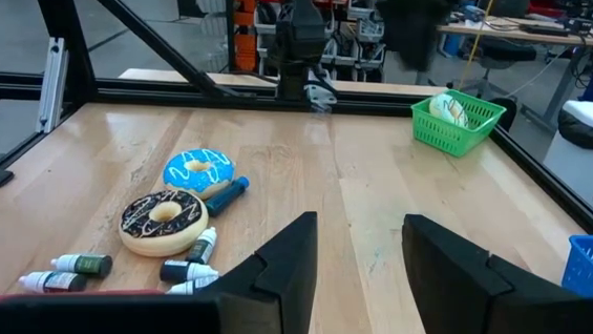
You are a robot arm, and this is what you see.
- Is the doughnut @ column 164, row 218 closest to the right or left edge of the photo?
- left
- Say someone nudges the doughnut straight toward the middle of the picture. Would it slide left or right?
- right
